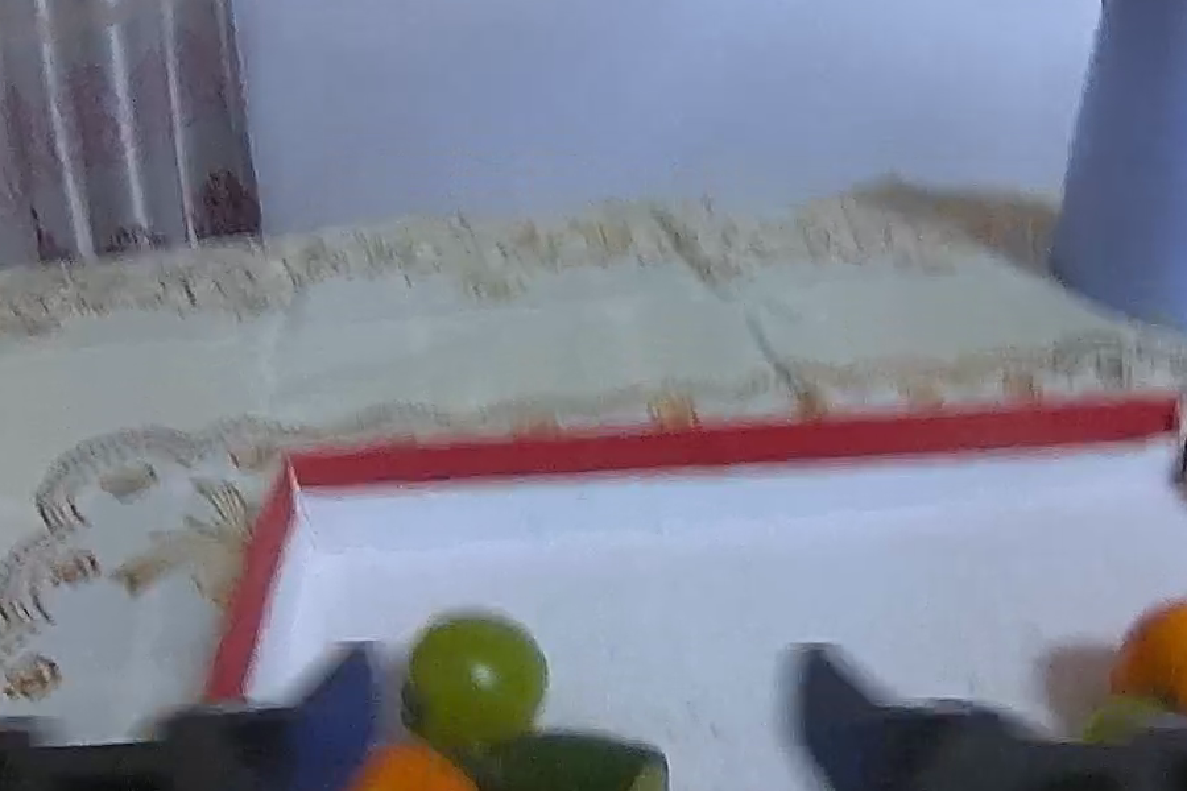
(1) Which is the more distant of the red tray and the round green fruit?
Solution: the red tray
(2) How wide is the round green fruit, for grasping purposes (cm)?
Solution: 3.1 cm
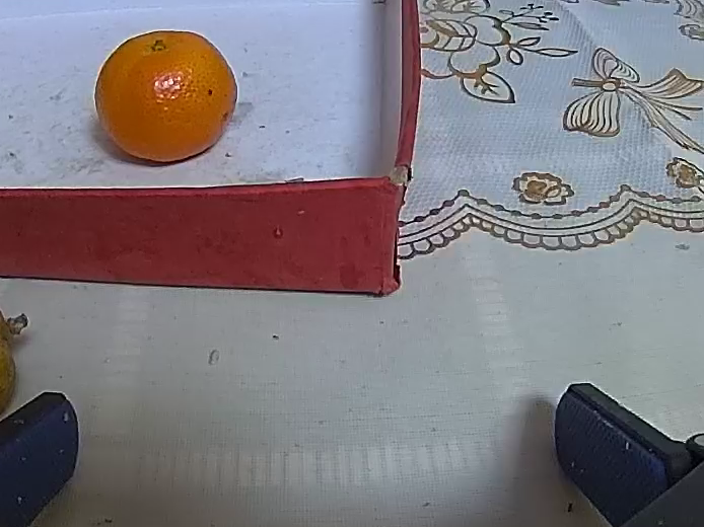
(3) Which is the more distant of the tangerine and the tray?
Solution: the tangerine
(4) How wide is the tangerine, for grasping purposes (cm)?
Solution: 4.3 cm
